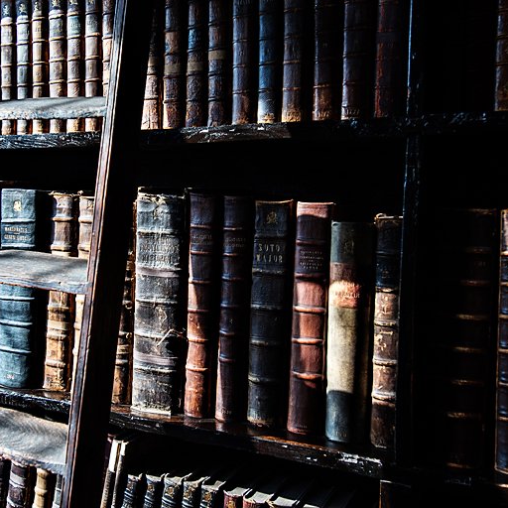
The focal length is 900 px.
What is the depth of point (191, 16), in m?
1.444
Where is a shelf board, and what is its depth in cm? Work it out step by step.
Location: (254, 442)
Endpoints: (111, 416), (383, 465)
Apparent size = √((383 − 111)² + (465 − 416)²) = 276 px
Actual size ≈ 42.3 cm
Distance from the camera = focal length × actual size ÷ apparent size = 900 × 42.3 ÷ 276 = 137.9 cm
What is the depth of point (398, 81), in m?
1.319
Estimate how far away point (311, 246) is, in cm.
136.9
